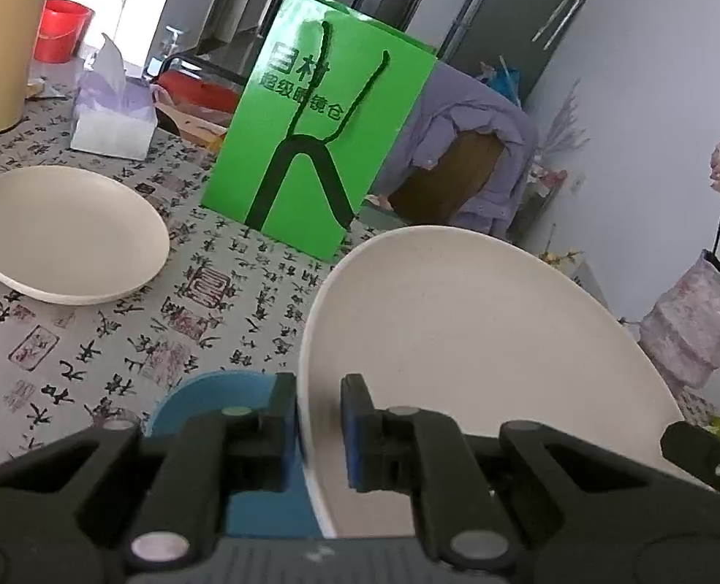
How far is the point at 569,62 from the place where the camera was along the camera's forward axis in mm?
2614

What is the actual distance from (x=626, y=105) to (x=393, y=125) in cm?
173.6

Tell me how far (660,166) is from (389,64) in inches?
54.23

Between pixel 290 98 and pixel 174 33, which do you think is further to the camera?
pixel 174 33

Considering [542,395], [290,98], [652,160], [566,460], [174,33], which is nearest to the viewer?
[566,460]

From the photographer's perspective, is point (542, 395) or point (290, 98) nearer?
point (542, 395)

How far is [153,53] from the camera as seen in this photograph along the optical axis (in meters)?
2.743

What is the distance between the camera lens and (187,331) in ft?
1.585

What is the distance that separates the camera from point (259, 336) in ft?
1.718

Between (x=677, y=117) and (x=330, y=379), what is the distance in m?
1.822

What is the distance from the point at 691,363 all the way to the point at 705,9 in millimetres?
1575

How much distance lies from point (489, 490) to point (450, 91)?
1.310 metres

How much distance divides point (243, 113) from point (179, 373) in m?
0.312

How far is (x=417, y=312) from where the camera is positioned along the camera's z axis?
0.720ft

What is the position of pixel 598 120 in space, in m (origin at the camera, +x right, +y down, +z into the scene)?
(1.023, -0.709, 2.082)

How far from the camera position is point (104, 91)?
1.973 feet

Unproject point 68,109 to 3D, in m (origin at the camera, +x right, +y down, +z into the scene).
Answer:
(-0.419, -0.259, 0.676)

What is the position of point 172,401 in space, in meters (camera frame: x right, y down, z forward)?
(-0.118, 0.072, 0.330)

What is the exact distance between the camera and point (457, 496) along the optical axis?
0.239 feet

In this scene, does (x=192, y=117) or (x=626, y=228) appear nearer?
(x=192, y=117)

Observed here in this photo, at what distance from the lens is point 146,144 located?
64.5 cm

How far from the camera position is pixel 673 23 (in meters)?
1.670

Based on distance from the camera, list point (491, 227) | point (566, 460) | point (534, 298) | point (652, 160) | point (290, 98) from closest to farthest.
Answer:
point (566, 460) < point (534, 298) < point (290, 98) < point (491, 227) < point (652, 160)
